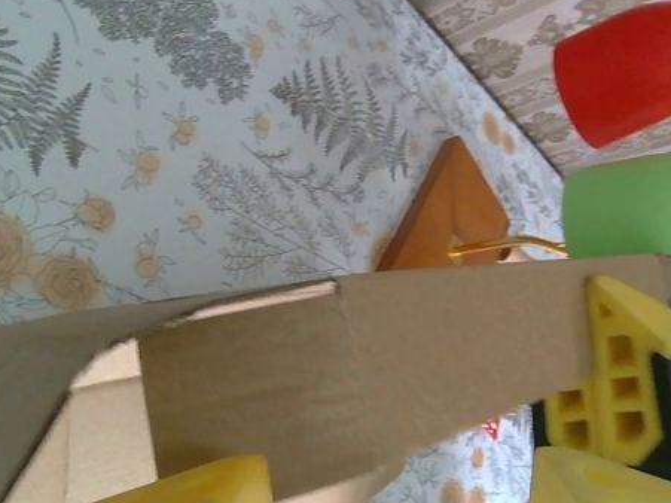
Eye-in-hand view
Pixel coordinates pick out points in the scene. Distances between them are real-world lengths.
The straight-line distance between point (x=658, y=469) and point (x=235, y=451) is 13cm.
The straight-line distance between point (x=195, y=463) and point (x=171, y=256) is 26cm.
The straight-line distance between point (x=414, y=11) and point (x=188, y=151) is 33cm.
